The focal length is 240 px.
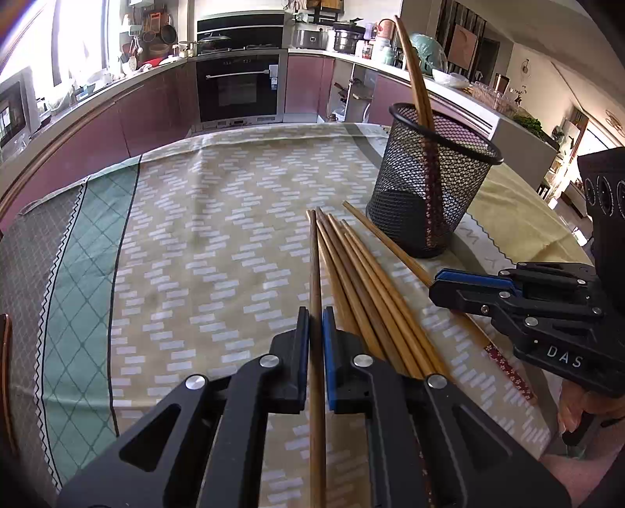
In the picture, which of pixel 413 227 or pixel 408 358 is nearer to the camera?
pixel 408 358

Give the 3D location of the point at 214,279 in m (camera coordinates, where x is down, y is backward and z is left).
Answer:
(0.017, -0.148, 0.065)

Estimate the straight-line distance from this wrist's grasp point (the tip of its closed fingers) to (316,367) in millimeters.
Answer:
31

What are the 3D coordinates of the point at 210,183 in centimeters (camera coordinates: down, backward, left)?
(-6.8, -21.1, 10.0)

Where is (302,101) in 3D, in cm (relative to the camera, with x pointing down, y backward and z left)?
(-148.7, -201.2, 11.2)

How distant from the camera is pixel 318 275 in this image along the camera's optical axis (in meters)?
0.153

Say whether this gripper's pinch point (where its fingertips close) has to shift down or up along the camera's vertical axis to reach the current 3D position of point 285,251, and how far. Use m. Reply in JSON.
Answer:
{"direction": "up", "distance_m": 0.036}

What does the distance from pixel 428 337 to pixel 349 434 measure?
0.257 feet

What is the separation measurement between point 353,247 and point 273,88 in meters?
2.288

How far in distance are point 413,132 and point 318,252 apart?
0.104 metres

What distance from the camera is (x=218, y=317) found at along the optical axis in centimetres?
13.3

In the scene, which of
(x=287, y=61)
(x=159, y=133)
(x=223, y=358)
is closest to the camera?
(x=223, y=358)

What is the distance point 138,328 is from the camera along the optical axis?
0.384 feet

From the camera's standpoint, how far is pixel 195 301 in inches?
5.37

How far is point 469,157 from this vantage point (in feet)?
0.355

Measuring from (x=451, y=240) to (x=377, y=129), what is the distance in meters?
0.218

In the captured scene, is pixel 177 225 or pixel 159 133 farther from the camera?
pixel 159 133

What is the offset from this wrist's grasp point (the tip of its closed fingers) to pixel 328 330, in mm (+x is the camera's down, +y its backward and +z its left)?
(-2, 30, -7)

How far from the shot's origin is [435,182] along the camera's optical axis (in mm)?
134

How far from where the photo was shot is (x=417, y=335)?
0.434 feet

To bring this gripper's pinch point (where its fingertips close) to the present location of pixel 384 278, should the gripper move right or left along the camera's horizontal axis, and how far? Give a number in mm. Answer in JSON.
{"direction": "right", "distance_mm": 48}

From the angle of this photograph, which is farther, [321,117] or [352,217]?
[321,117]

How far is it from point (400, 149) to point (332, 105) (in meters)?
2.036

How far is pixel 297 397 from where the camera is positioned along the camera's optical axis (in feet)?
0.221

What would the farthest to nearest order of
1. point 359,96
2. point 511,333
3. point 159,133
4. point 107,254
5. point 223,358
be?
point 359,96 → point 159,133 → point 107,254 → point 223,358 → point 511,333

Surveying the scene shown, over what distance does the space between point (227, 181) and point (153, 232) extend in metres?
0.088

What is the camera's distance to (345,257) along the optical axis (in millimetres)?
168
